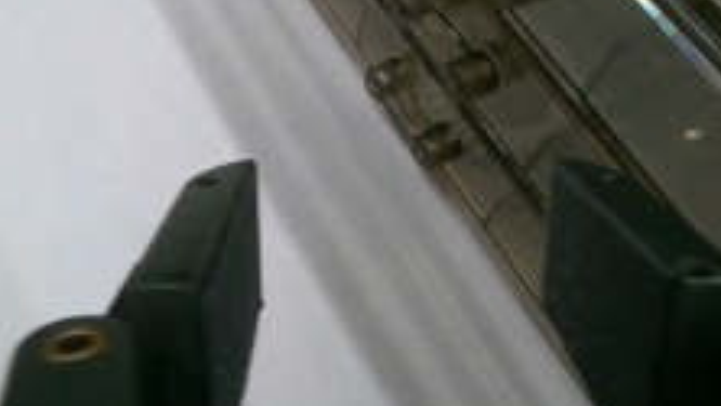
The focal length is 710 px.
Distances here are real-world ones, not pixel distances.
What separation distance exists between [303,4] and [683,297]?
193mm

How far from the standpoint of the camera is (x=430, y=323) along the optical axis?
0.653ft

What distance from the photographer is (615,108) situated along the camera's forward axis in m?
0.140

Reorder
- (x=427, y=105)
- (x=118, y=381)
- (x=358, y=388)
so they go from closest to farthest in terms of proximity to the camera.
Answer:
1. (x=118, y=381)
2. (x=358, y=388)
3. (x=427, y=105)

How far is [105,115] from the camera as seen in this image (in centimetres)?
21.0

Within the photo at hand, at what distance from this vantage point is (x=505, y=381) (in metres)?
0.196

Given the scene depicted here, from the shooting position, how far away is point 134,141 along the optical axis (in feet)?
0.682

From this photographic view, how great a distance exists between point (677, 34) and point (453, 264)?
0.112 m

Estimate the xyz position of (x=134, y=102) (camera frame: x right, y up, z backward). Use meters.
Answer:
(-0.069, 0.031, -0.213)

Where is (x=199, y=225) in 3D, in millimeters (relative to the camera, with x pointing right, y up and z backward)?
(-19, -3, -81)

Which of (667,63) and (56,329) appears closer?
(56,329)

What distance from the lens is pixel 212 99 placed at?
0.218 meters

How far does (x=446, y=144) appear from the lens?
0.680 ft

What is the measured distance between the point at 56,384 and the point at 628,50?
116 mm

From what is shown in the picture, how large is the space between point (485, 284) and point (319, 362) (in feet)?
0.174

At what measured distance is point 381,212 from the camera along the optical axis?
0.691 ft

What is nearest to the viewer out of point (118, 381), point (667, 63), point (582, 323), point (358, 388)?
point (118, 381)

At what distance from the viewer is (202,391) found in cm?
7.0

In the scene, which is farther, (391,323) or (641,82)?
(391,323)

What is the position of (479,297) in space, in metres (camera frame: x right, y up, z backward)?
(0.034, -0.027, -0.204)

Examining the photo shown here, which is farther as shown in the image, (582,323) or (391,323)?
(391,323)

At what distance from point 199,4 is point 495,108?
113 mm

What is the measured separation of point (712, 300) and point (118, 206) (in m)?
0.166
